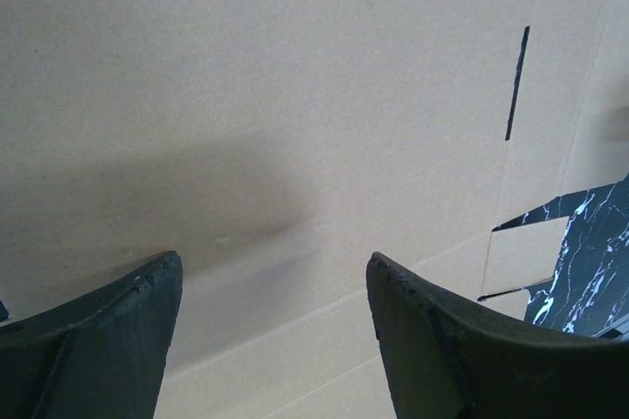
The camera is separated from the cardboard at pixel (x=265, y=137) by 146 mm.
